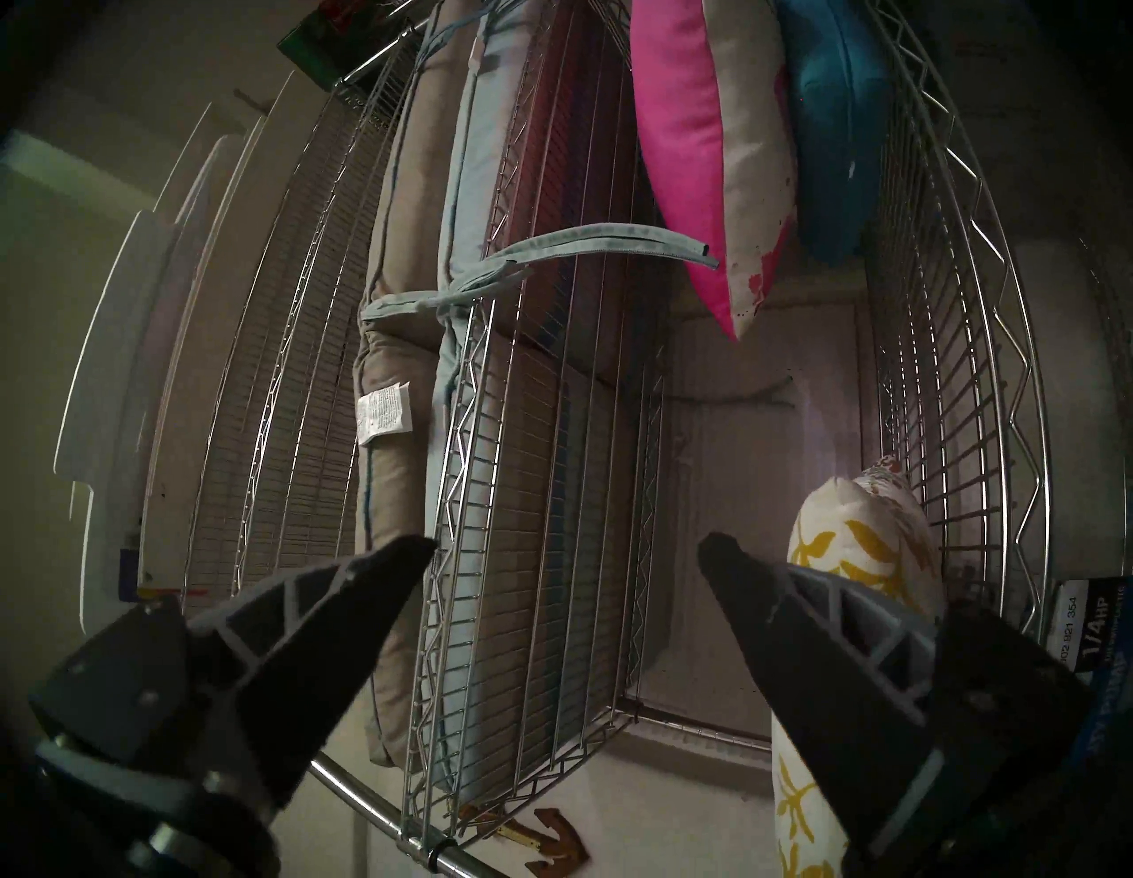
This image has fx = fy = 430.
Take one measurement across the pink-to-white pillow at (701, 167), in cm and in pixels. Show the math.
Actual size ~ 15.2 cm
Edge pixels: (648, 173), (794, 158)
Size in pixels = sqrt((794 - 648)**2 + (173 - 158)**2) = 147 px
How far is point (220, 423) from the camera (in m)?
0.689
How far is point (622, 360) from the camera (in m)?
0.658
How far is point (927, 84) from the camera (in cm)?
23.0
